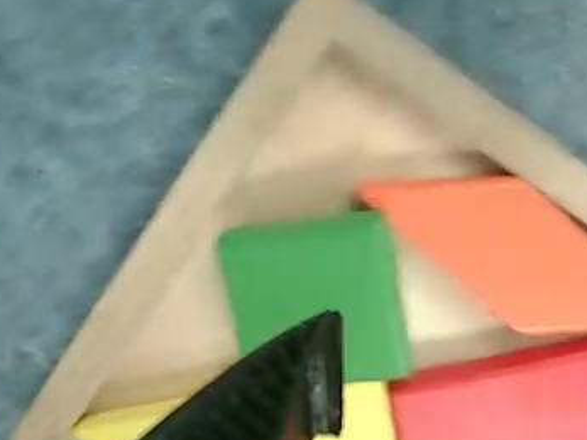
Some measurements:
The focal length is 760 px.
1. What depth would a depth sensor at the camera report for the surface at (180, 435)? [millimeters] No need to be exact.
approx. 97 millimeters
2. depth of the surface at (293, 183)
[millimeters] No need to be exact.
approx. 166 millimeters
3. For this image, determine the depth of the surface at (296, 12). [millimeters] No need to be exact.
approx. 152 millimeters
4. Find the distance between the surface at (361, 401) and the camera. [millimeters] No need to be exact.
approx. 167 millimeters
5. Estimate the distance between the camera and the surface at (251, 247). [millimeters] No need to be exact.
approx. 161 millimeters
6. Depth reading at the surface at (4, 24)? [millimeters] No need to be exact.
approx. 168 millimeters
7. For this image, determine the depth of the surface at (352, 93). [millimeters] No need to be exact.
approx. 160 millimeters
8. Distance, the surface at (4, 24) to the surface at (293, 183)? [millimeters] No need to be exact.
approx. 68 millimeters
